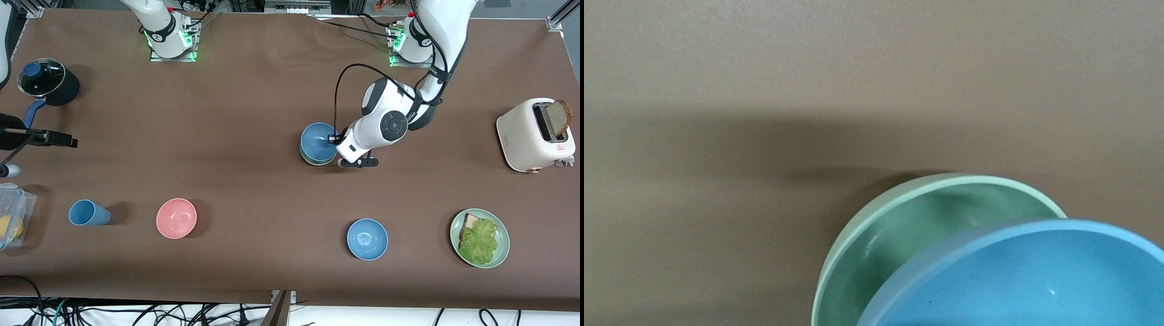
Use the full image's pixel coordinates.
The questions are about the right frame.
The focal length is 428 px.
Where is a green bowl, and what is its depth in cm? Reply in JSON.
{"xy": [890, 246], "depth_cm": 22.3}
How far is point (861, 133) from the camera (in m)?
0.215
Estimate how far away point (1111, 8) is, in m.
0.218
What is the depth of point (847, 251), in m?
0.220
